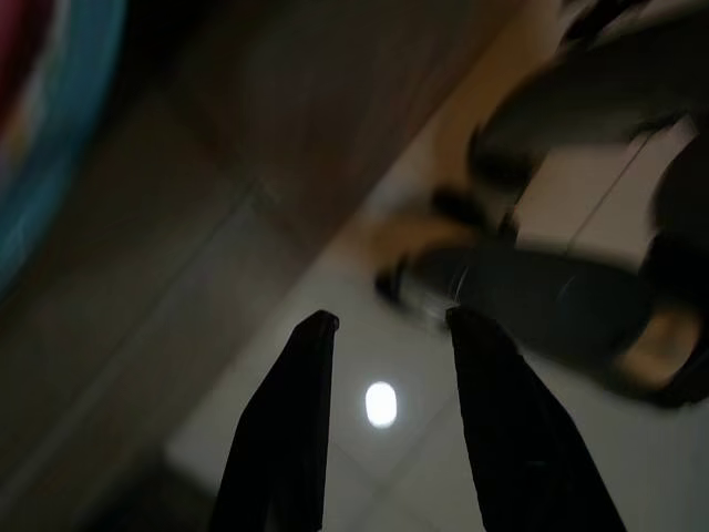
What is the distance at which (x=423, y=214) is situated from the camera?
0.804m

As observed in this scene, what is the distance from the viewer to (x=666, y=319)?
0.910 feet

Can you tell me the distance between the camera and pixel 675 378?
0.918 feet

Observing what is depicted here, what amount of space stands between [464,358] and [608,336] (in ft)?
0.835

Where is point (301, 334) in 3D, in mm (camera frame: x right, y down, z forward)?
(-12, 16, 99)

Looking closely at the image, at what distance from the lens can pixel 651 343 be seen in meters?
0.284

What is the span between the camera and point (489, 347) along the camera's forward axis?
89 millimetres

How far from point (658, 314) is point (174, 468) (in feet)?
3.109

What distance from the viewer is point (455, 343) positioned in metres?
0.099

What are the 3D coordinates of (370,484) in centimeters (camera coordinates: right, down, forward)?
(2.3, 38.9, 78.2)

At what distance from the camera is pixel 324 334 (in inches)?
3.88

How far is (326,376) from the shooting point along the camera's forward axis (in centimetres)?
9.1

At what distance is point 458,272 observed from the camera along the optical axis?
1.478 feet

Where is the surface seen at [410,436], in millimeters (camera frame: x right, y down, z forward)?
(93, 305, 787)
